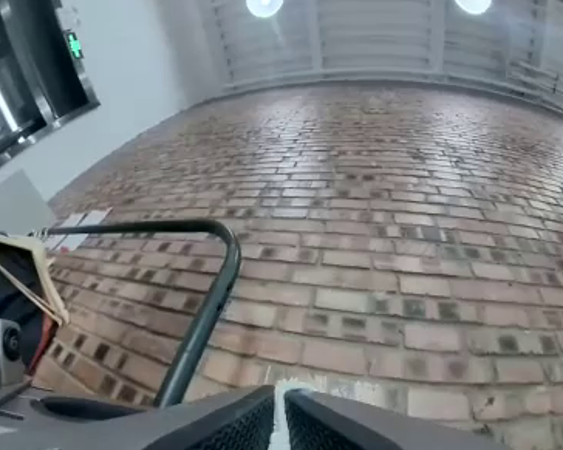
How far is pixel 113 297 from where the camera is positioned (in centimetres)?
56.6

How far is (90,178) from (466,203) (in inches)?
97.50

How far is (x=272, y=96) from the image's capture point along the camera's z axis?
267.7 centimetres

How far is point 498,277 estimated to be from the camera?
0.415 metres

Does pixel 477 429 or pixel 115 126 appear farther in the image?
pixel 115 126

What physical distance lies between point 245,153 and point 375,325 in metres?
1.064

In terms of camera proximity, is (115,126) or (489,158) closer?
(489,158)

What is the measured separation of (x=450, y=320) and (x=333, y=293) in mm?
248

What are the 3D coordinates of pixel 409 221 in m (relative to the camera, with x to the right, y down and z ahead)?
(0.356, -0.017, 0.609)

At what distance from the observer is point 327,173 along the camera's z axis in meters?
0.890

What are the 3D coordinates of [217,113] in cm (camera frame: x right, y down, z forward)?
(-68.6, -122.0, 243.9)

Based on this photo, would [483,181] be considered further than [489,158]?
No

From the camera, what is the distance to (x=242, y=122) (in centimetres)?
181.1

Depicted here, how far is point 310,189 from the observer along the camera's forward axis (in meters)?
0.817

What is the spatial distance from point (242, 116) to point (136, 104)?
173.7cm

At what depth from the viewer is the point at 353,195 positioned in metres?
0.748

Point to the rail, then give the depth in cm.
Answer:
(208,314), 23.1 cm

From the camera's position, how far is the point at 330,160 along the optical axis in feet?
3.232
